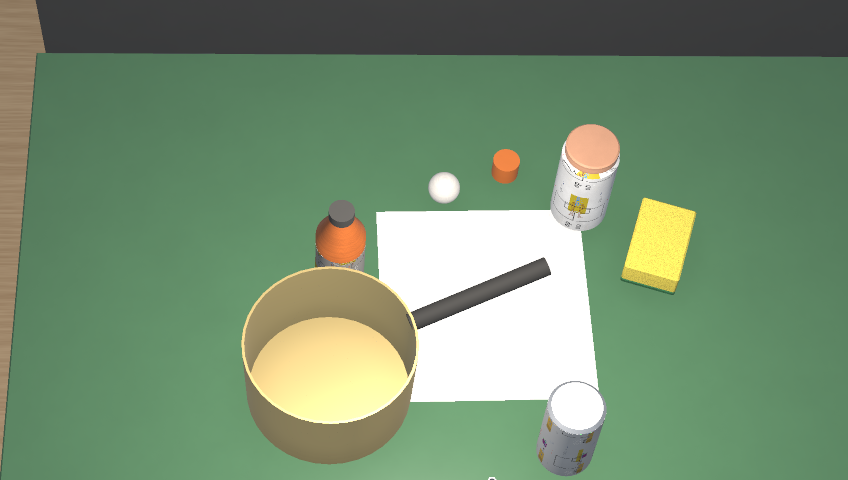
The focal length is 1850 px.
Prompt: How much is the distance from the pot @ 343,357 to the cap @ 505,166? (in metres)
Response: 0.33 meters

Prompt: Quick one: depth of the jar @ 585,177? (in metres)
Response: 2.21 meters

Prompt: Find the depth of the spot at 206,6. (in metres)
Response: 2.50 meters

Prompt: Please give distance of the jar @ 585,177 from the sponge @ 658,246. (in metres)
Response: 0.14 meters

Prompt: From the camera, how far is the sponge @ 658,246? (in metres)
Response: 2.27 meters

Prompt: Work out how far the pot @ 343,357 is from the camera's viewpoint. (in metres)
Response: 2.20 meters

